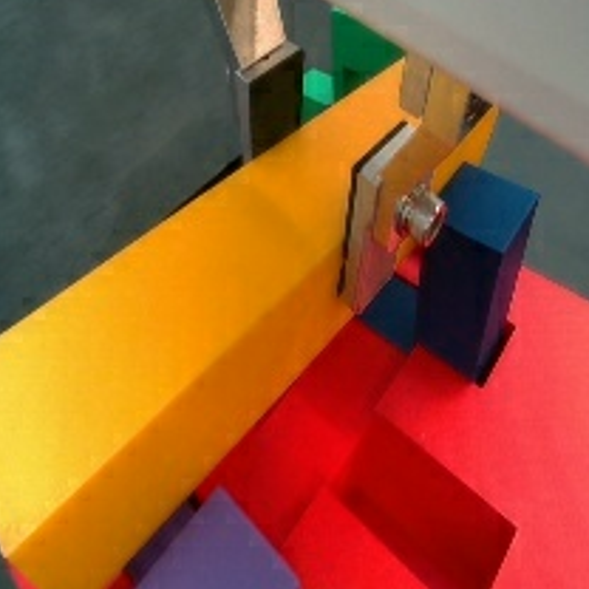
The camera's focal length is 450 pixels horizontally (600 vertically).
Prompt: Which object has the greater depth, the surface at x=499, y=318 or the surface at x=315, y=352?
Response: surface at x=499, y=318

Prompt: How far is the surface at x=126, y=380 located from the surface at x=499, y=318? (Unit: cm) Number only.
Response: 15.5

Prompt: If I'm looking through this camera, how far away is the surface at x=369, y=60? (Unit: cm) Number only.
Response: 30.7

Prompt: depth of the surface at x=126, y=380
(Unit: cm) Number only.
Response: 9.6

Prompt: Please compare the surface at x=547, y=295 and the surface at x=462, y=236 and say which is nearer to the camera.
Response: surface at x=462, y=236

